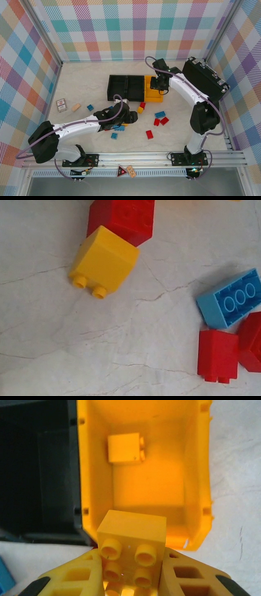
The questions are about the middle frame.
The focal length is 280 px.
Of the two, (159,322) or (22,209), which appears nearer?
(22,209)

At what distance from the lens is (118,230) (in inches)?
7.28

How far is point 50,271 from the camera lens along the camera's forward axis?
19.0cm

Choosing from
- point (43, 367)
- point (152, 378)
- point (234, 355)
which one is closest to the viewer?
point (43, 367)

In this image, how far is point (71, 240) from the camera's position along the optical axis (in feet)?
0.665

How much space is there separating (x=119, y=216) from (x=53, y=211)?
5.1cm

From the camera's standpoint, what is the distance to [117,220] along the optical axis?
180mm

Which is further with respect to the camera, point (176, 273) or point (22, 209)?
point (176, 273)

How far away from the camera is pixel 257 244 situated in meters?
0.320

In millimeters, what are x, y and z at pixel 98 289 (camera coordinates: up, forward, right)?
(5, 194, -22)

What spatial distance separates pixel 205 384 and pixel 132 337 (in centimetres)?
8.4

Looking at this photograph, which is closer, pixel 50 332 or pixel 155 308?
pixel 50 332

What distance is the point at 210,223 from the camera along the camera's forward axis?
286 millimetres

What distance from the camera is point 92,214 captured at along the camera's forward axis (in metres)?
0.208

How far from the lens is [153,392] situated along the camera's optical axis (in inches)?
8.49

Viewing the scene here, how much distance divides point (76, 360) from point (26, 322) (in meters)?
0.042

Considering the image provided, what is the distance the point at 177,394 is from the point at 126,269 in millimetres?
111

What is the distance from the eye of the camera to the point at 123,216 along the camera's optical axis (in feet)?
0.599

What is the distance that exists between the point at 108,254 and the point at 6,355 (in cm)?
8.9

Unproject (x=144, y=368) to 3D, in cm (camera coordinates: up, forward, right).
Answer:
(-5.4, 21.6, 1.0)

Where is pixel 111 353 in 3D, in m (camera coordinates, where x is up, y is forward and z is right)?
(-0.040, 0.203, -0.014)

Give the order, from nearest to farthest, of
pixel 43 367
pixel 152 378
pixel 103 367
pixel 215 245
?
pixel 43 367 → pixel 103 367 → pixel 152 378 → pixel 215 245

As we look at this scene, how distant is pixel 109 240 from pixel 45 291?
54 millimetres
